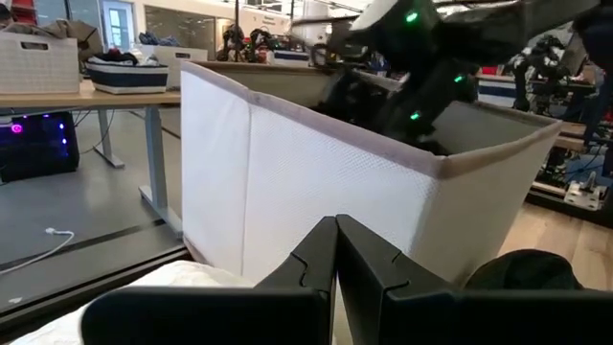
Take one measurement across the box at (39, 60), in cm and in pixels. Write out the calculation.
Actual size ~ 21.0 cm
Edge pixels: (39, 36), (39, 92)
Size in pixels = 92 - 36 = 56 px
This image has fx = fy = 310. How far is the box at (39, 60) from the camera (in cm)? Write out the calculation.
Distance = focal length * actual size / size in pixels = 310 * 21.0 / 56 = 116.2 cm
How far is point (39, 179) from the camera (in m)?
2.403
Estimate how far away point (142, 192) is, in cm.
223.0
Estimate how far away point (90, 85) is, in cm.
151.5
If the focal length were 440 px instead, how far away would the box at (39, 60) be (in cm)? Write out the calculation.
Distance = focal length * actual size / size in pixels = 440 * 21.0 / 56 = 165.0 cm
